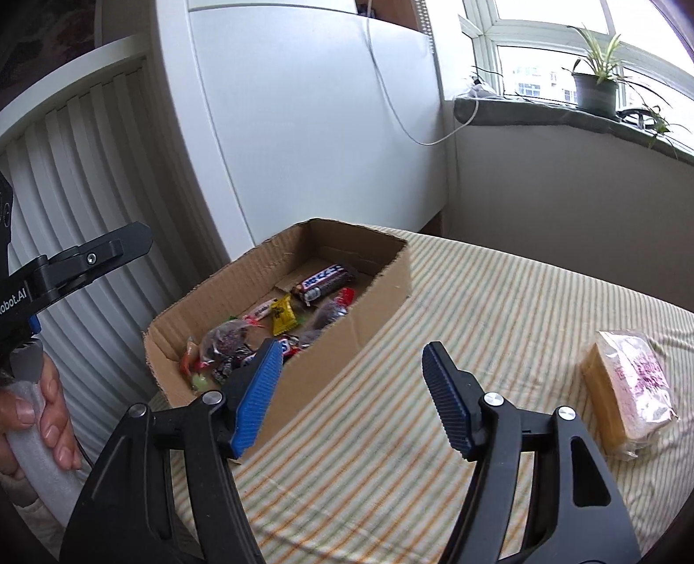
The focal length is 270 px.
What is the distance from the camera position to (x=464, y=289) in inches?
11.10

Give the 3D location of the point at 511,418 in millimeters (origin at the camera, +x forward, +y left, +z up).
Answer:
(61, -48, -40)

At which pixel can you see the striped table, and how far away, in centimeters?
(503, 314), 24.0 centimeters

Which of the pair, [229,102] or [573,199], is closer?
[229,102]

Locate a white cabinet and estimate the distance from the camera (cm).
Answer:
[313,130], 34.0 cm

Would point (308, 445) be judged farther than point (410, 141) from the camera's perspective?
No

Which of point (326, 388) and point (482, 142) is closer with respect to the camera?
point (326, 388)

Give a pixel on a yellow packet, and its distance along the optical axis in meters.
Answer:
(284, 321), 0.280 meters

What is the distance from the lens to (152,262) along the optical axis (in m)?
0.334

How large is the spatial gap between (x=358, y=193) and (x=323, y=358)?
33.2cm

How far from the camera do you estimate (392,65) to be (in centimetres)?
40.8

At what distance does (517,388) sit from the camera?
0.177m

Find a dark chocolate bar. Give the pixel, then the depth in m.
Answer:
(324, 282), 0.296 m

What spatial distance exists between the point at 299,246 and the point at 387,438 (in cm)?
26.5

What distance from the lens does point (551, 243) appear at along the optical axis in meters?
0.584

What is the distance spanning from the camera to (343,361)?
0.227 metres

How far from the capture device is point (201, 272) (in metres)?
0.398

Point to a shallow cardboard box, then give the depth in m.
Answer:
[384,283], 0.233 m

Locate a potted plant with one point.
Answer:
(595, 86)

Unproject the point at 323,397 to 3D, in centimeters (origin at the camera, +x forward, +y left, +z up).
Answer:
(21.2, 2.0, -9.7)

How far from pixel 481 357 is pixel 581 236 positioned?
0.605 m

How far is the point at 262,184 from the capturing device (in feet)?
1.016

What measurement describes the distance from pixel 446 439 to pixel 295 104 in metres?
0.401
